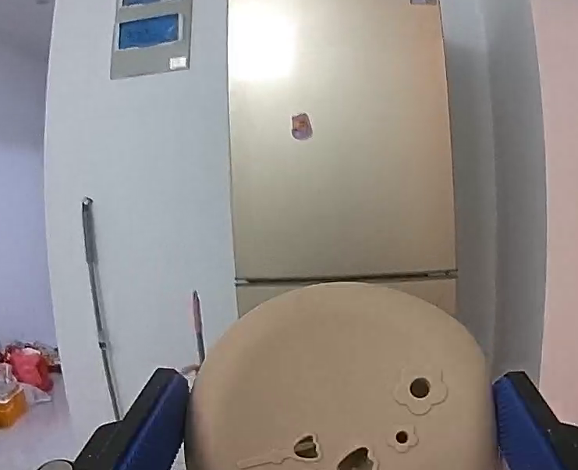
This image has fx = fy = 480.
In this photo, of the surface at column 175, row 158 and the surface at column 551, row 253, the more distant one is the surface at column 175, row 158.
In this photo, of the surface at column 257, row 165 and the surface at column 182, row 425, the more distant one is the surface at column 257, row 165.
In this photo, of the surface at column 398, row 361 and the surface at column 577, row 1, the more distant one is the surface at column 577, row 1.
